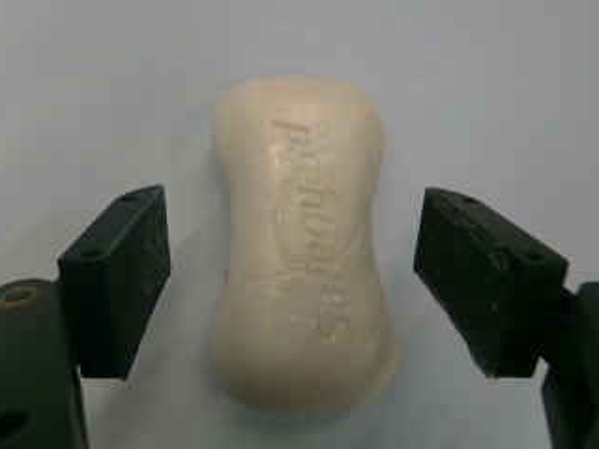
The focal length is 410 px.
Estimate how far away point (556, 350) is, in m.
0.070
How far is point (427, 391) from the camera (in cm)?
13.0
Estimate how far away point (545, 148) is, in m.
0.152
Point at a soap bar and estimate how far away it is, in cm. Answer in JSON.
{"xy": [302, 332], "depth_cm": 9.9}
